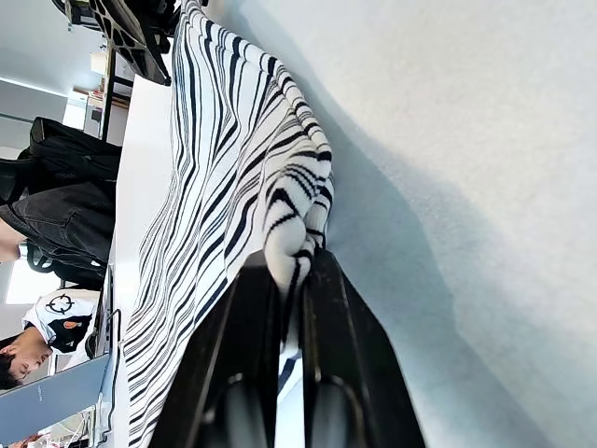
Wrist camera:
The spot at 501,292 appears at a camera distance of 0.068 metres.
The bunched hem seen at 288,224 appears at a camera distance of 0.080 metres.
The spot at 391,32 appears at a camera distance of 0.098 metres.
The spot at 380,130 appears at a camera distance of 0.097 metres.
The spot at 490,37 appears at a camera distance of 0.074 metres.
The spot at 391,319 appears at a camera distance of 0.086 metres.
